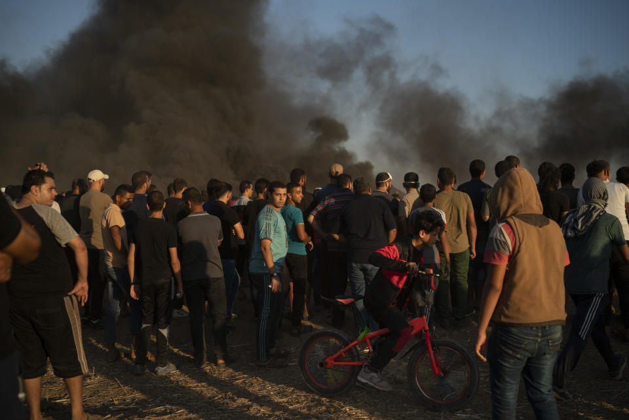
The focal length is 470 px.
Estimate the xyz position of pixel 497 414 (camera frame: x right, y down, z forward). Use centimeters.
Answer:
(104, 116, 267)

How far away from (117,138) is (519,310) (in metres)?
30.2

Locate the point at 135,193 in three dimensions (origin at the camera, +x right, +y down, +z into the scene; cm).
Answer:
(-228, -20, 600)

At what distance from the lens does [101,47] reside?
31078mm

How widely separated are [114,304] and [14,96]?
2900cm

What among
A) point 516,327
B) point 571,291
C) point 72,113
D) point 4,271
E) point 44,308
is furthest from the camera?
point 72,113

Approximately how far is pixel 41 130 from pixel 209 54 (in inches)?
447

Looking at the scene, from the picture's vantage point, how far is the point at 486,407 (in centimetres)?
398

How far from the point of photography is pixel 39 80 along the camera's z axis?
2961cm

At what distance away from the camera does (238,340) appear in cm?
605

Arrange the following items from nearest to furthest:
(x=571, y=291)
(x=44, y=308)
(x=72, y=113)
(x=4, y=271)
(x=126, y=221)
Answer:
(x=4, y=271) → (x=44, y=308) → (x=571, y=291) → (x=126, y=221) → (x=72, y=113)

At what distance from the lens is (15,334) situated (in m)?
3.39

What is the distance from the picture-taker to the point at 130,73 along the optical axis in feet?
94.3

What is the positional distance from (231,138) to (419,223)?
28012mm

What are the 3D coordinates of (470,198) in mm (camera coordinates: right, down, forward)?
(2072, -152, 6234)

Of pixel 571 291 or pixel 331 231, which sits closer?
pixel 571 291

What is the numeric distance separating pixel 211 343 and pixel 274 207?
2.11 meters

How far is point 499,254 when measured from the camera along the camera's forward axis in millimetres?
2639

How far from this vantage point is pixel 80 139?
2695cm

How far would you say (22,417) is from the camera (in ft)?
6.61

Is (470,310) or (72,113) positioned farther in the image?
(72,113)

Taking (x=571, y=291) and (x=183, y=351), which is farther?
(x=183, y=351)

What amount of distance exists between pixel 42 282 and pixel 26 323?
0.31m
